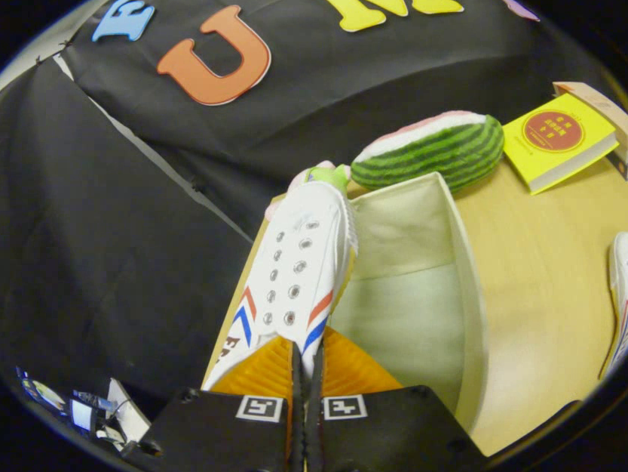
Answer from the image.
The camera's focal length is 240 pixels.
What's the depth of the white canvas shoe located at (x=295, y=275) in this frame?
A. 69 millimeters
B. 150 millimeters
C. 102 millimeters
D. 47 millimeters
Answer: B
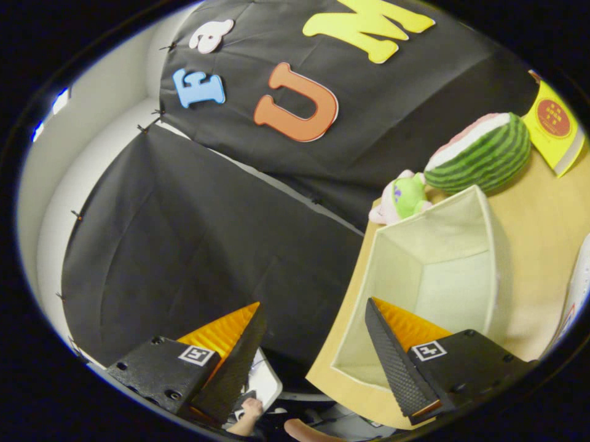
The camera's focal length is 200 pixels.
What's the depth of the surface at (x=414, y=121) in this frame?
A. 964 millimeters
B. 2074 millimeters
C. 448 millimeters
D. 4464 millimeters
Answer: C
